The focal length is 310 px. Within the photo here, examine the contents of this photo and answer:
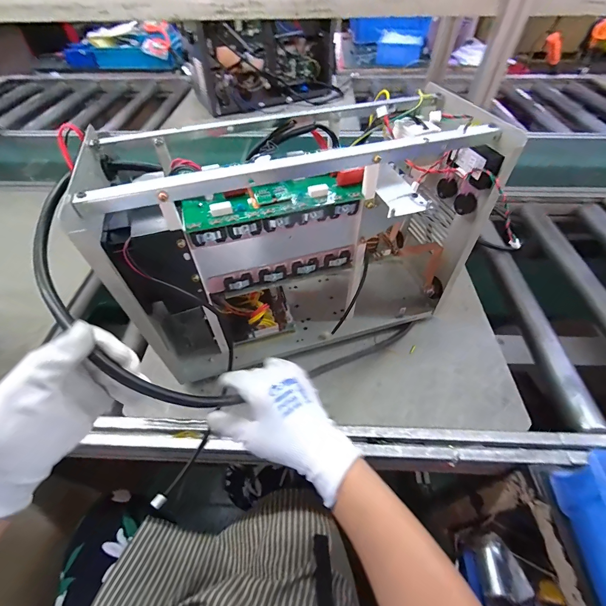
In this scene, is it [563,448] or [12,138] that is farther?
[12,138]

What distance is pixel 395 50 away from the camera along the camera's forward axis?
4.951 feet

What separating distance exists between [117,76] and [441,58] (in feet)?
4.94

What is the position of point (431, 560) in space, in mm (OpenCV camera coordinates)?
(104, 207, 250)

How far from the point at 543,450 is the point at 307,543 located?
1.232 ft

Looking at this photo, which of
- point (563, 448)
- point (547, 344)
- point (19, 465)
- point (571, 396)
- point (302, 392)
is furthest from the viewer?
point (547, 344)

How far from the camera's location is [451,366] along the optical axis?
50.8 centimetres

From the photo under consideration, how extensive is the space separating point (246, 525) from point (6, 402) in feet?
1.54

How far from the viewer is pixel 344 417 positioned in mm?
457

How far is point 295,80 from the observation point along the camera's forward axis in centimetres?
126.5

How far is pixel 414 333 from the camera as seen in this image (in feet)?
1.78

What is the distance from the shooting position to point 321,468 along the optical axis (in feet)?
0.96

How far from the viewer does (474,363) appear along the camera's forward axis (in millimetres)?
510

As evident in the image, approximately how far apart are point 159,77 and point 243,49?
2.175 feet

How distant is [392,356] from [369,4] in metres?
0.66

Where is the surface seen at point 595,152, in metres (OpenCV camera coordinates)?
(1.056, -0.545, 1.126)

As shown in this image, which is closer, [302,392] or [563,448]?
[302,392]

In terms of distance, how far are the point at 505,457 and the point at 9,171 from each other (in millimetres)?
1711

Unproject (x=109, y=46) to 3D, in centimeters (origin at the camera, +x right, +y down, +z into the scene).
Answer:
(-102.4, -135.6, 164.4)

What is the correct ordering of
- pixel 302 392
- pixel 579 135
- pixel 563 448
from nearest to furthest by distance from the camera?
pixel 302 392 → pixel 563 448 → pixel 579 135

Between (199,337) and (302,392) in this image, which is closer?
(302,392)

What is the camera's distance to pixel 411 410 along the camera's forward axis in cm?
46.4

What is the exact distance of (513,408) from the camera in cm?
45.6
